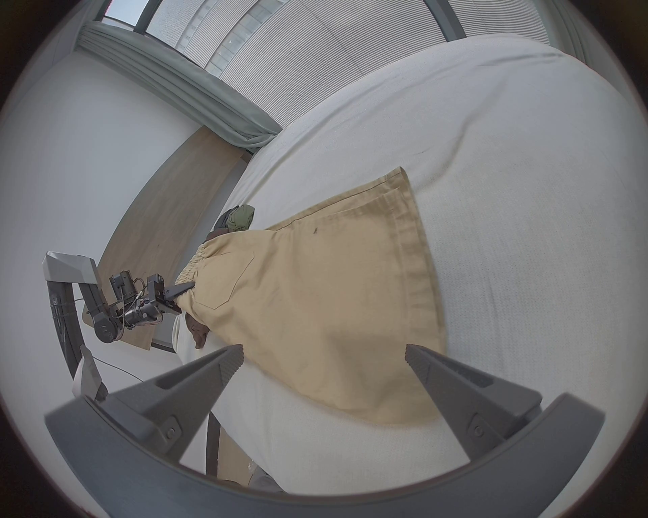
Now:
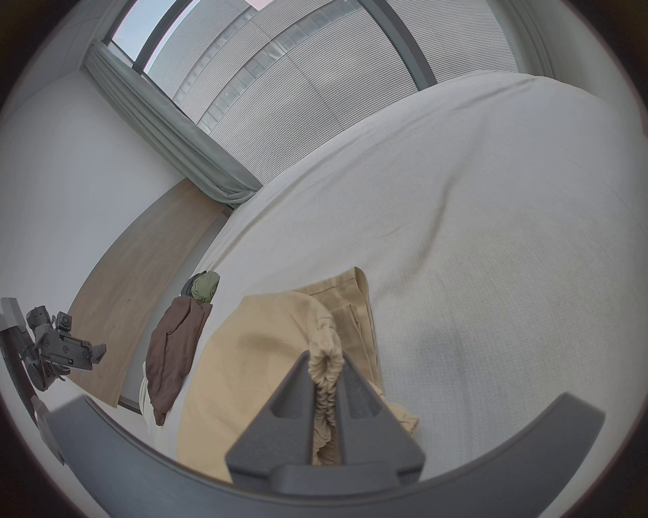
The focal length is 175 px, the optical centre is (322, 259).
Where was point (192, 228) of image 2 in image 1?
[213, 174]
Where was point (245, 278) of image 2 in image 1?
[286, 201]
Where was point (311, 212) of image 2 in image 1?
[347, 143]
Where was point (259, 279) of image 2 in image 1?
[302, 198]
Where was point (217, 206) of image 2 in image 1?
[236, 152]
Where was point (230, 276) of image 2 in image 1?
[267, 204]
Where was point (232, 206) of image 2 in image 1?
[251, 151]
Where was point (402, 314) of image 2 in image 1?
[432, 199]
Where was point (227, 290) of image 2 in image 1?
[266, 215]
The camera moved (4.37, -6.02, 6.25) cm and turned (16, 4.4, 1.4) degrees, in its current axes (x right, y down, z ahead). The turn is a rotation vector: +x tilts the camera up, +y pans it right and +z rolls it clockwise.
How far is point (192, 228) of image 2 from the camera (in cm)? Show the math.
Match in image 1: (213, 174)
Lens distortion: too large to triangulate
Depth: about 97.7 cm
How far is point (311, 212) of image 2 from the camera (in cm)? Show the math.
Match in image 1: (347, 143)
Lens distortion: too large to triangulate
Depth: about 33.9 cm
